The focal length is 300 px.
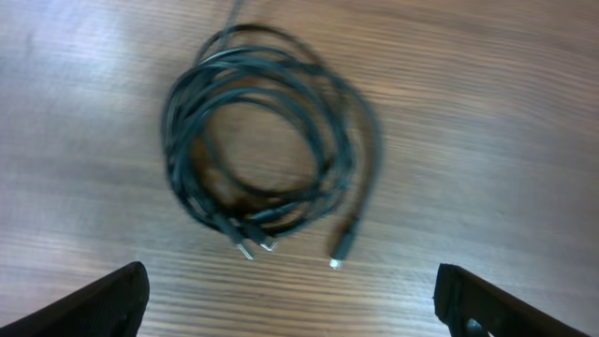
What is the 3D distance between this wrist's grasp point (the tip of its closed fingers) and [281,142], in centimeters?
12.3

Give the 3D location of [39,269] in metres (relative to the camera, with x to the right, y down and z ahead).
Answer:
(-0.195, 0.077, 0.228)

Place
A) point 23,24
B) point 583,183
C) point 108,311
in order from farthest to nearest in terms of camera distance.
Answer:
1. point 583,183
2. point 23,24
3. point 108,311

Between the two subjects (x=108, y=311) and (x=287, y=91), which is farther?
(x=287, y=91)

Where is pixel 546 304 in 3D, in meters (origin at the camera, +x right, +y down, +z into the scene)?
(0.199, 0.110, 0.240)

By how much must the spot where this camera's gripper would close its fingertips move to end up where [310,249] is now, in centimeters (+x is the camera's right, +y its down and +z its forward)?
(1.0, 2.6, 13.1)

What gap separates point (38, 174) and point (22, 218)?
0.038m

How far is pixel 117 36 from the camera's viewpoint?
189 millimetres

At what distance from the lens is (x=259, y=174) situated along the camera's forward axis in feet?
0.694

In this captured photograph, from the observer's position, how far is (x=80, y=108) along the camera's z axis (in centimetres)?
19.9

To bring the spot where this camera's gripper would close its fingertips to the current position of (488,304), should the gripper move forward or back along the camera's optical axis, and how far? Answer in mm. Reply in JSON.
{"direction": "back", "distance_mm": 22}

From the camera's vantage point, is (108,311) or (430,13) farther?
(430,13)

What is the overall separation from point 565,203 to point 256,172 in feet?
0.738

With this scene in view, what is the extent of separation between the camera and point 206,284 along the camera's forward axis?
233 millimetres

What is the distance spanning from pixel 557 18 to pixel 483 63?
0.050m

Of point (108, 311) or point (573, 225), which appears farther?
point (573, 225)

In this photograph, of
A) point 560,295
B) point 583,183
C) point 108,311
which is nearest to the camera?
point 108,311

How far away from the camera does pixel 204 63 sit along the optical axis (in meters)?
0.188

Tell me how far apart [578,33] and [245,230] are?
0.253 m

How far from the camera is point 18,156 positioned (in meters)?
0.207

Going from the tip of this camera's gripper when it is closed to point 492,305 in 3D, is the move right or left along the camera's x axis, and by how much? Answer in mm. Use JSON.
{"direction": "right", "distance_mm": 47}

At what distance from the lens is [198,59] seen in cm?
19.2

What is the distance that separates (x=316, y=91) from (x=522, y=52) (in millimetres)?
135

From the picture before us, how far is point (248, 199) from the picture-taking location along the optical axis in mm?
216

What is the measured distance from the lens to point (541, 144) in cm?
20.8

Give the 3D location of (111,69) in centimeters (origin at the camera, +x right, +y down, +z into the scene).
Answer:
(-11.9, -6.3, 19.3)

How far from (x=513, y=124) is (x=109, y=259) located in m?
0.306
